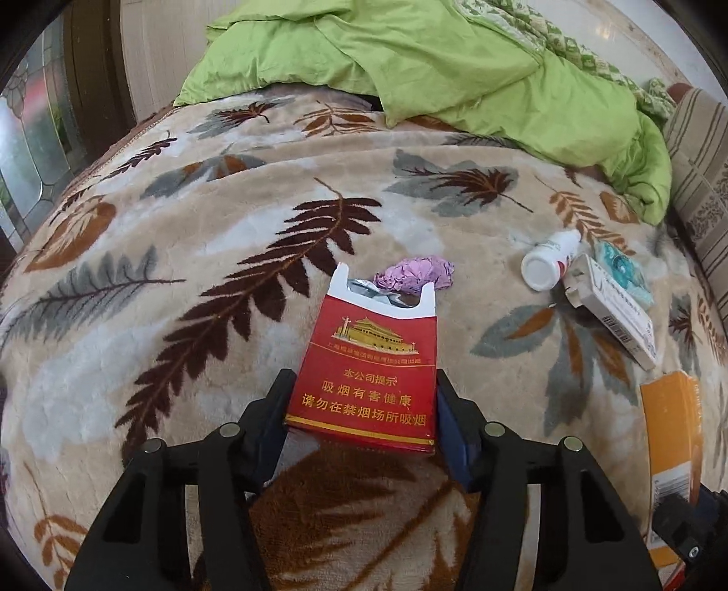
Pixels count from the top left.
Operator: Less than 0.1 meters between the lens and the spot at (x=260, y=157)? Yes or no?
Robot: no
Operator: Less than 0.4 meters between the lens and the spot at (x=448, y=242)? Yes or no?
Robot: yes
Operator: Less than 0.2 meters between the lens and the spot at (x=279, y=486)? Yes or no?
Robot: yes
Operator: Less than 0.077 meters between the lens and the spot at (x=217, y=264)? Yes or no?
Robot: no
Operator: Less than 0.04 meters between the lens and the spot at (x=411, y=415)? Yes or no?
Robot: no
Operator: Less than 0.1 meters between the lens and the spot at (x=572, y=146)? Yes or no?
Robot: no
